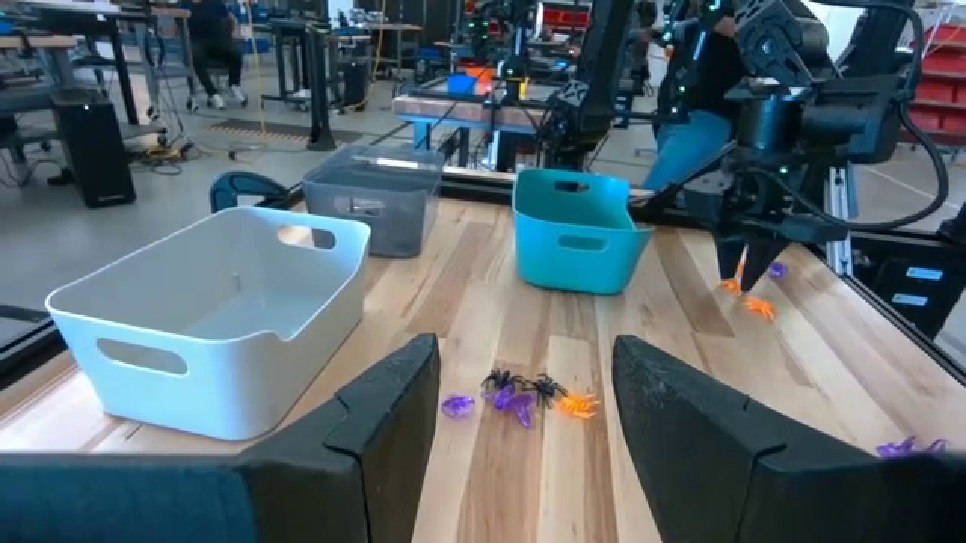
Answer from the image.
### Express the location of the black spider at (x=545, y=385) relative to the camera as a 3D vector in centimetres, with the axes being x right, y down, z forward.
(4.5, 8.3, 37.4)

